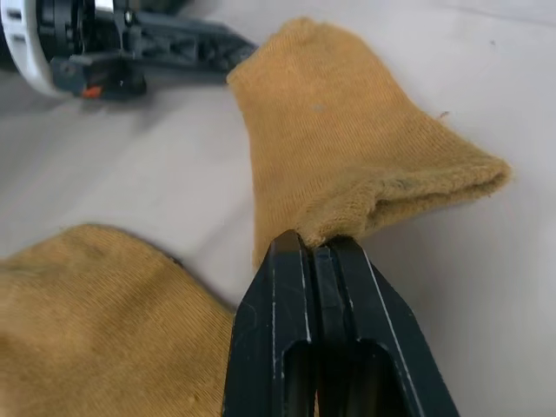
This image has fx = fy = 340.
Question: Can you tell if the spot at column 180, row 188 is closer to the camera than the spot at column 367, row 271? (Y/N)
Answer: N

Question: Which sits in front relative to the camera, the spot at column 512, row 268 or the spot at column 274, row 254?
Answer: the spot at column 274, row 254

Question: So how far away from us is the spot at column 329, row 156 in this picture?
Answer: 5.1 inches

